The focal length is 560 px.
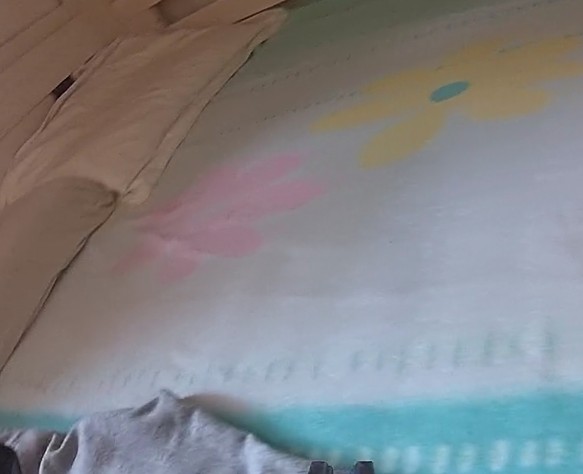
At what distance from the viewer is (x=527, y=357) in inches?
12.41

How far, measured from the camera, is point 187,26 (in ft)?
4.521

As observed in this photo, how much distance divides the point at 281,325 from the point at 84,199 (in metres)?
0.553

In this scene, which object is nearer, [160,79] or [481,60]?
[481,60]

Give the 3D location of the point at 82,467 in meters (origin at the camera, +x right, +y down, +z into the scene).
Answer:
(-0.175, 0.180, 0.410)

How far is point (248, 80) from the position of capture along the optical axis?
42.02 inches

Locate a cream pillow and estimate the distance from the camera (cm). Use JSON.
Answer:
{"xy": [126, 121], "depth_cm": 100.3}

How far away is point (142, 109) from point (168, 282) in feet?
1.695

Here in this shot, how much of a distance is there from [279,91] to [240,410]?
25.28 inches

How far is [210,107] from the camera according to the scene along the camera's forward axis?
105.5 centimetres

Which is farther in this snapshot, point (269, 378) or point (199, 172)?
point (199, 172)

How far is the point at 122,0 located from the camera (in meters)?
1.372

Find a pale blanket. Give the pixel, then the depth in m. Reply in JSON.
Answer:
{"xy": [536, 265], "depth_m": 0.369}

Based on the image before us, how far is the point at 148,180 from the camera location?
89.8 centimetres

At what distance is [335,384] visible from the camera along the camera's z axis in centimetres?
38.1

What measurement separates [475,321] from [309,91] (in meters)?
0.582

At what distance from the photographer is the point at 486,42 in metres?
0.707

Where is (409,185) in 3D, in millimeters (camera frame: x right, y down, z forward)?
(111, -51, 531)

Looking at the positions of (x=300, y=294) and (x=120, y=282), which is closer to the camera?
(x=300, y=294)
